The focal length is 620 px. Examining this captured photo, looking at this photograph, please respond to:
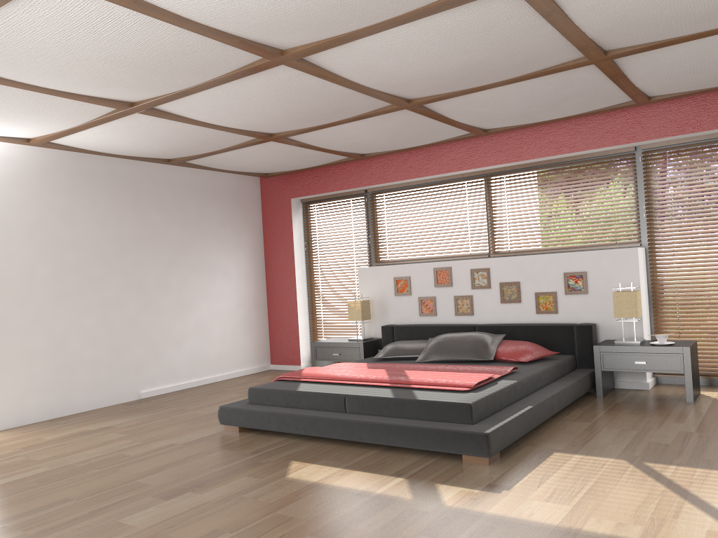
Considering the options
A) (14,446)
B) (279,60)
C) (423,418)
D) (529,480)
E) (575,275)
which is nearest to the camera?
(529,480)

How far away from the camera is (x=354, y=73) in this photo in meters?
3.86

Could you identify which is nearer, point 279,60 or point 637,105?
point 279,60

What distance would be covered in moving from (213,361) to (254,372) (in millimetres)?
659

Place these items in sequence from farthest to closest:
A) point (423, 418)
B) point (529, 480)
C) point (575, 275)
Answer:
point (575, 275), point (423, 418), point (529, 480)

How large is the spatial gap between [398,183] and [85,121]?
3.36 meters

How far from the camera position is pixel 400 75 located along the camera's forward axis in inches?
152

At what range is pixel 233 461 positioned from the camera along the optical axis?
12.6 ft

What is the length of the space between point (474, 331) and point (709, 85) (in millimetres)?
2794

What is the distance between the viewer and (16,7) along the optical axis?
2.73 meters

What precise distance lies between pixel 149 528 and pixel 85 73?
2.43 meters

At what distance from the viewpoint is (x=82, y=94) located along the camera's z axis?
4.00 metres

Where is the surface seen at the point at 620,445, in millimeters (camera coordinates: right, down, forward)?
(1558, 1049, 3699)

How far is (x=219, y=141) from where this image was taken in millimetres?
5449

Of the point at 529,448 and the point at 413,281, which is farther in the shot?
the point at 413,281

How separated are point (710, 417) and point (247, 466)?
309 cm

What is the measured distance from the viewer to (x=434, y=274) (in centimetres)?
635

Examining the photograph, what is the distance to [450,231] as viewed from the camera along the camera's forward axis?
6.57m

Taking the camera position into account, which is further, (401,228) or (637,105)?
(401,228)

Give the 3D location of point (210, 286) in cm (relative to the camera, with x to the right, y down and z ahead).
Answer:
(-170, 20, 711)

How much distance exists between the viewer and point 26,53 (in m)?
3.17

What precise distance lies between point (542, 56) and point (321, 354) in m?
3.96

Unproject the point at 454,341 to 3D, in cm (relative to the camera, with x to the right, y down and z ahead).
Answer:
(83, 63, 542)
